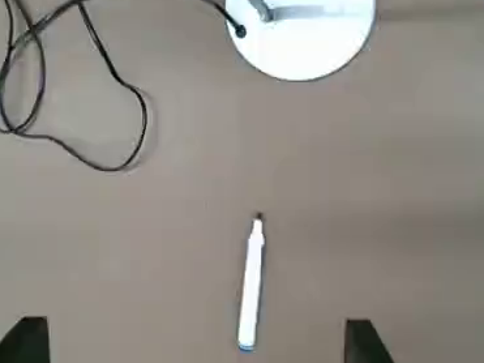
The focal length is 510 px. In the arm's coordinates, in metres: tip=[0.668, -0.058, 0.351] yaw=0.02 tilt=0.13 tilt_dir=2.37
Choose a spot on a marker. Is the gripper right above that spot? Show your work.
Marker: pixel (251, 282)
Going straight down, the gripper lands at: (256, 201)
Gap right in the picture ~ -0.005 m
Gap up in the picture ~ -0.080 m
Picture right, in the arm's axes = (cos(yaw), sin(yaw)) = (cos(0.02), sin(0.02)) = (1.000, 0.020)
Picture up, in the arm's axes = (-sin(yaw), cos(yaw)) = (-0.020, 1.000)
Move = gap right * picture right + gap up * picture up = -0.005 * (1.000, 0.020) + (-0.080) * (-0.020, 1.000) = (-0.003, -0.080) m
Goal = tip + move = (0.668, -0.058) + (-0.003, -0.080) = (0.665, -0.138) m
Distance to move = sqrt((-0.003)**2 + (-0.080)**2) = 0.080 m
Lined up (within 0.02 m)? 0.080 >= 0.02, so no
